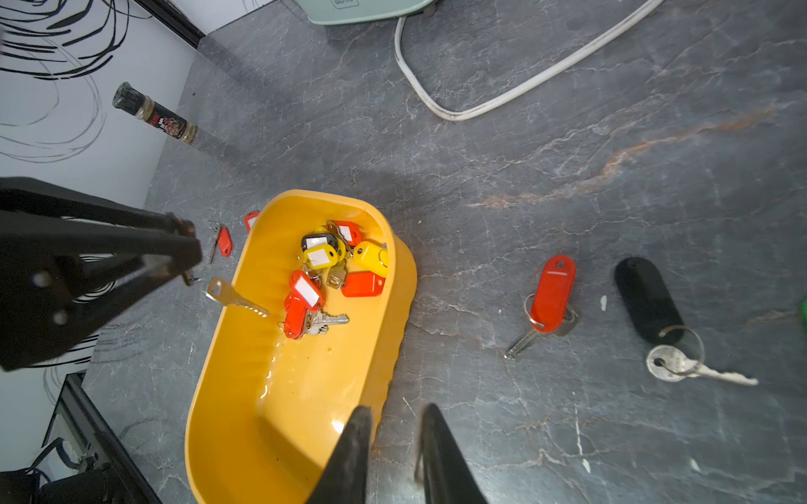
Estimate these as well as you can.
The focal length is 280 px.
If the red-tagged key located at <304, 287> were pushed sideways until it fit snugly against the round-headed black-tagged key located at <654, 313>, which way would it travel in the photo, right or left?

right

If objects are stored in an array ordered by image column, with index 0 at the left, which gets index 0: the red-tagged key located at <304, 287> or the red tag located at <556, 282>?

the red-tagged key

